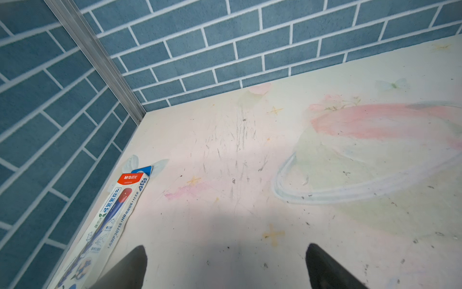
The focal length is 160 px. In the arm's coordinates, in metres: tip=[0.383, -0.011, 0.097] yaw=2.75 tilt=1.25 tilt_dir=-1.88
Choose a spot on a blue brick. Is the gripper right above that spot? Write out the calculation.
Blue brick: at (241, 25)
Spot straight below the gripper: (247, 277)
Offset right in the image ~ 0.041 m (measured parallel to the ground, though from here the point appears left of the landing spot)
Offset up in the image ~ 0.411 m
Image right, in the arm's axes = (cos(yaw), sin(yaw)) = (cos(2.75), sin(2.75)) = (-0.924, 0.382)
Image up, in the arm's axes = (-sin(yaw), cos(yaw)) = (-0.382, -0.924)
Move = offset right * image right + offset up * image up = 0.041 * (-0.924, 0.382) + 0.411 * (-0.382, -0.924) = (-0.195, -0.364) m
Target = tip + move = (0.383, -0.011) + (-0.195, -0.364) = (0.188, -0.375) m
Distance to move = sqrt((-0.195)**2 + (-0.364)**2) = 0.413 m
Lined up (within 0.02 m)? 0.413 >= 0.02, so no
